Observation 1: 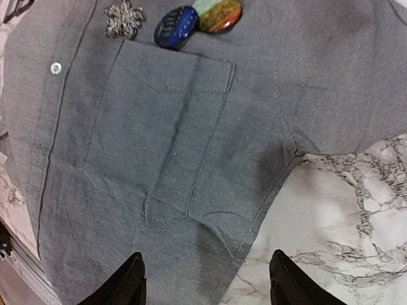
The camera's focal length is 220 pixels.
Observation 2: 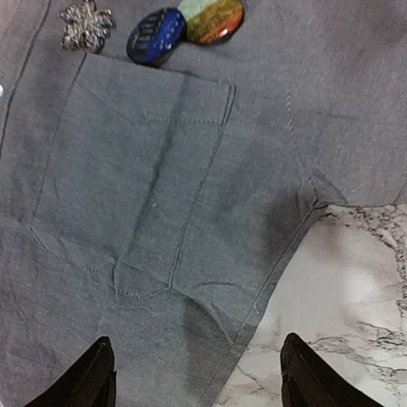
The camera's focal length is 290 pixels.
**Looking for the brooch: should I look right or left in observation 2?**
Left

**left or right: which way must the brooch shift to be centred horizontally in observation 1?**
Right

